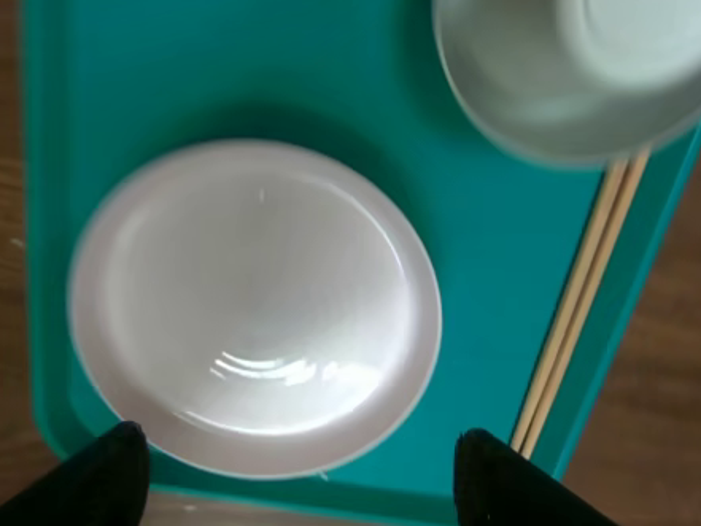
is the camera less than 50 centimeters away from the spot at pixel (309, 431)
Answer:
yes
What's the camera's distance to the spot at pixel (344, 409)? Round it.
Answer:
Its depth is about 30 centimeters.
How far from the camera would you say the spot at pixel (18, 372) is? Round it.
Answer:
It's roughly 28 centimeters from the lens.
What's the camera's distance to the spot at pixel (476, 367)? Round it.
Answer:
Roughly 29 centimeters.
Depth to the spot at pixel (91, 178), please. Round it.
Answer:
Close to 25 centimeters.
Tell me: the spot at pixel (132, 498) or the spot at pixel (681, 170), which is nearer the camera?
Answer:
Looks like the spot at pixel (132, 498).
